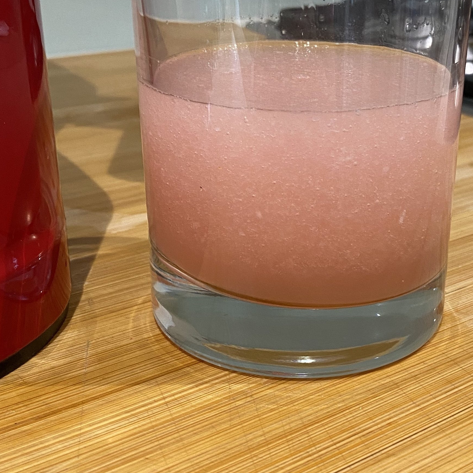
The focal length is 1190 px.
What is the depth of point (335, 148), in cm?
28.6
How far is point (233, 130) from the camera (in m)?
0.288
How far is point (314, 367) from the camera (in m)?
0.305
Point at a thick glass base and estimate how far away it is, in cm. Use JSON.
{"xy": [292, 329], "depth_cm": 30.3}
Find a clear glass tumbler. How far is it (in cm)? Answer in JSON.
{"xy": [299, 149], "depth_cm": 28.6}
